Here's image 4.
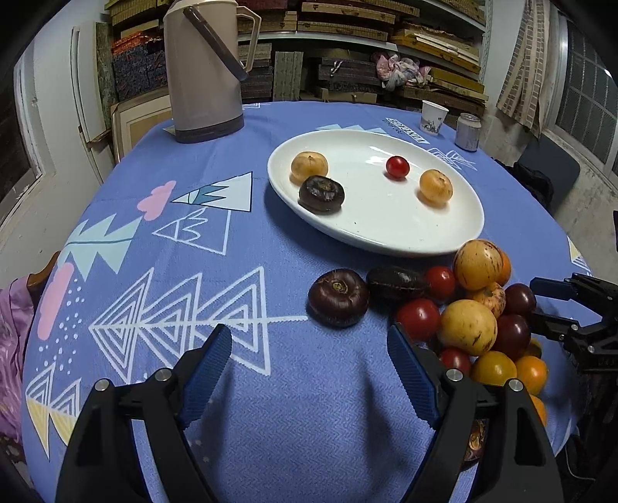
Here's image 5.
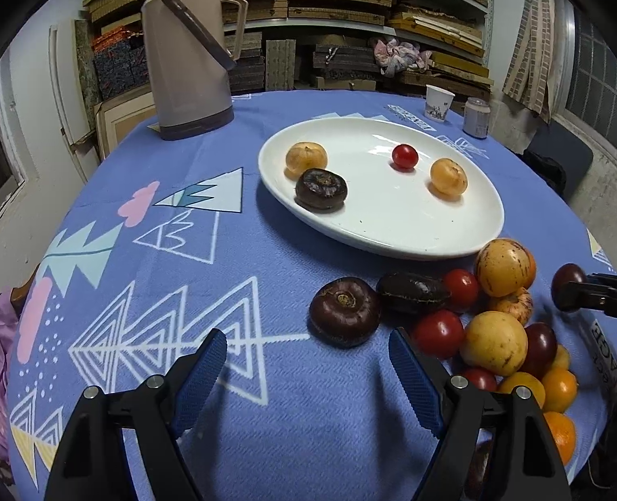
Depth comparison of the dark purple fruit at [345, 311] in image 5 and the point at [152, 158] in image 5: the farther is the point at [152, 158] in image 5.
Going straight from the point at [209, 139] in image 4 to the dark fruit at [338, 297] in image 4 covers 16 inches.
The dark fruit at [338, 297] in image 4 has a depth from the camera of 6 inches.
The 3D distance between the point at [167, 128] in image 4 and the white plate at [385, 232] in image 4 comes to 23 inches.
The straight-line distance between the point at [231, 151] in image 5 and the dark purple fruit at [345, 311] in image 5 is 11 inches.
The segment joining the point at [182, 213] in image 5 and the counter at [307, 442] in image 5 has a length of 9 inches.
